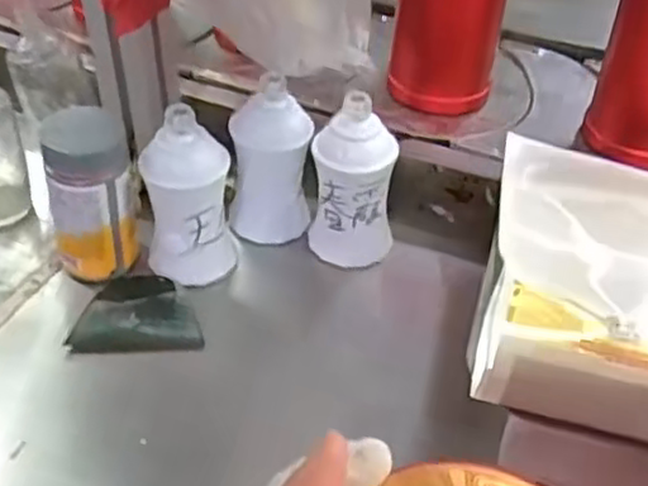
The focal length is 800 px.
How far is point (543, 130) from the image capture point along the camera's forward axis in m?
0.660

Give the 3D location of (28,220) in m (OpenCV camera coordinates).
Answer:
(-0.221, -0.017, 0.601)

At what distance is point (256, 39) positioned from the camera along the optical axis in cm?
49.2

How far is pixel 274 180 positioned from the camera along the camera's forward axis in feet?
1.850

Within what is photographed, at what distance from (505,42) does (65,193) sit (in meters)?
0.431

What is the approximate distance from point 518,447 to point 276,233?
0.240 meters

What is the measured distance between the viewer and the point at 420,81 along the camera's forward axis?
66.2cm

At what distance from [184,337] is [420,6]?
31.7 centimetres

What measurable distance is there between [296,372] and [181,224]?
5.82 inches

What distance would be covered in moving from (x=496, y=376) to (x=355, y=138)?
214 millimetres

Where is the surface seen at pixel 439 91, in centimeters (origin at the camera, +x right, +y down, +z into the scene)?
(9.6, -12.6, 66.4)

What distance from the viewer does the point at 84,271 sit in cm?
53.3

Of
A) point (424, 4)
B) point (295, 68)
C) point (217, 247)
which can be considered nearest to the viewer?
point (295, 68)

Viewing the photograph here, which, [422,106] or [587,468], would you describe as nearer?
[587,468]

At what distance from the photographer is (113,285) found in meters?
0.536

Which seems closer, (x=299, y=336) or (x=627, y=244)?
(x=627, y=244)

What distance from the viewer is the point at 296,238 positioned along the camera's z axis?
0.586m

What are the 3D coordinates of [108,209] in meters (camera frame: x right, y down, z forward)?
(-0.136, -0.021, 0.505)

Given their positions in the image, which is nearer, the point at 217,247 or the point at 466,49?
the point at 217,247

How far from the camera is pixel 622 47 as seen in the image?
1.919 feet

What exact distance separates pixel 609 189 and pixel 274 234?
0.234m

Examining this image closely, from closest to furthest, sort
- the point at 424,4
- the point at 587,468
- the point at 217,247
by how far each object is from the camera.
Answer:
the point at 587,468
the point at 217,247
the point at 424,4

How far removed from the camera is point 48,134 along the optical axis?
49.0cm
